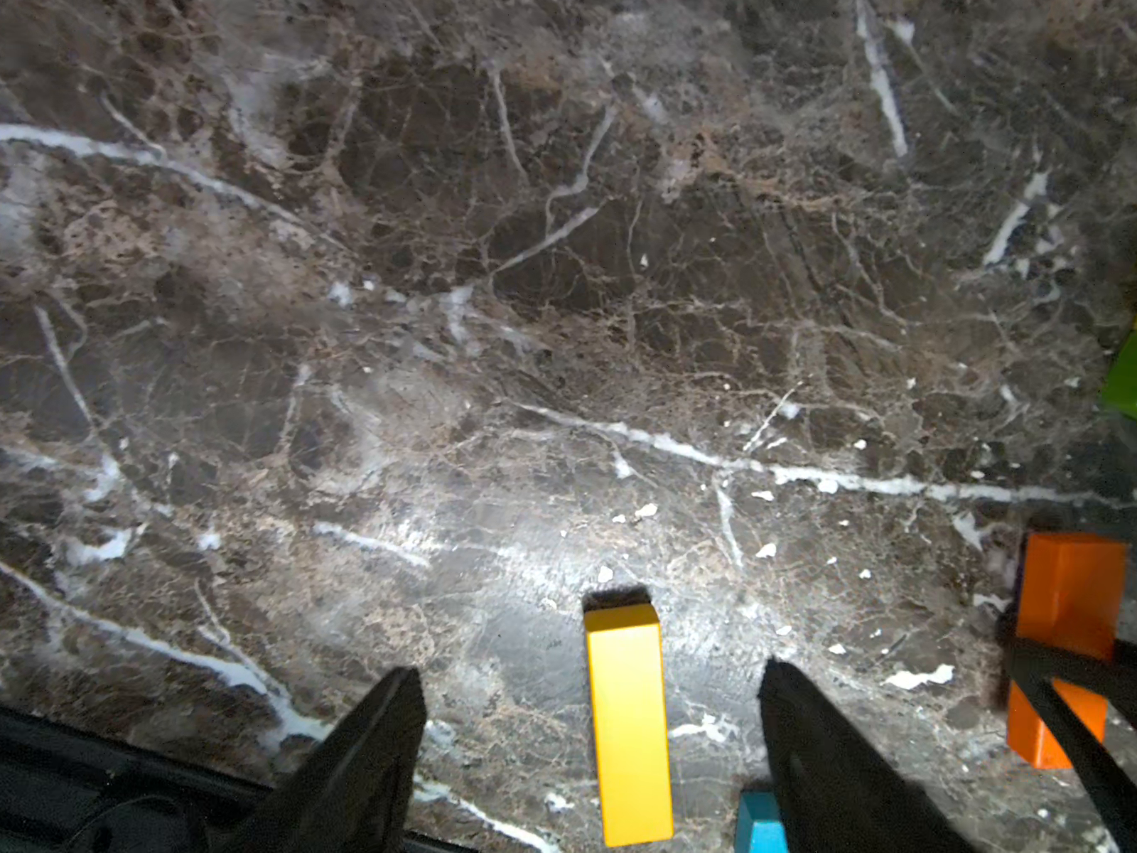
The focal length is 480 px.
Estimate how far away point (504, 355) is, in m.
0.18
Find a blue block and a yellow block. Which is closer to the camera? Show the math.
Blue block: at (755, 801), depth ≈ 21.1 cm
Yellow block: at (622, 632), depth ≈ 18.6 cm
Compare the depths: 18.6 < 21.1
Closer: yellow block
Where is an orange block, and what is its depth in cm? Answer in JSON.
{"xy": [1076, 564], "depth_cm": 18.9}
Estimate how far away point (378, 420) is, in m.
0.18
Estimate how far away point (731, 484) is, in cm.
19.7
